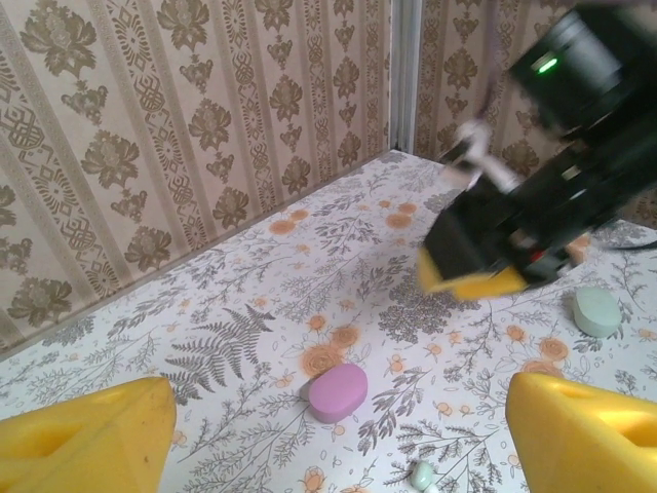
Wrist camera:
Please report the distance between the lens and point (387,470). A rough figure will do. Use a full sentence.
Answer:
Point (387,470) sits 33cm from the camera.
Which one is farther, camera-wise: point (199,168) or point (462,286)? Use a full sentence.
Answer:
As for point (199,168) and point (462,286), the farther away is point (199,168).
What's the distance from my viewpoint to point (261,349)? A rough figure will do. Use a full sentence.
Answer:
The z-distance from the camera to point (261,349) is 44cm.
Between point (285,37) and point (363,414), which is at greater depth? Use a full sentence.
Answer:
Of the pair point (285,37) and point (363,414), the one farther out is point (285,37).
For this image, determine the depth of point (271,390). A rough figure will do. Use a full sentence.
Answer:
Looking through the camera, point (271,390) is about 40cm away.
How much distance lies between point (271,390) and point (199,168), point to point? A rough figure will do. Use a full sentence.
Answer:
Going straight from point (271,390) to point (199,168) covers 34cm.
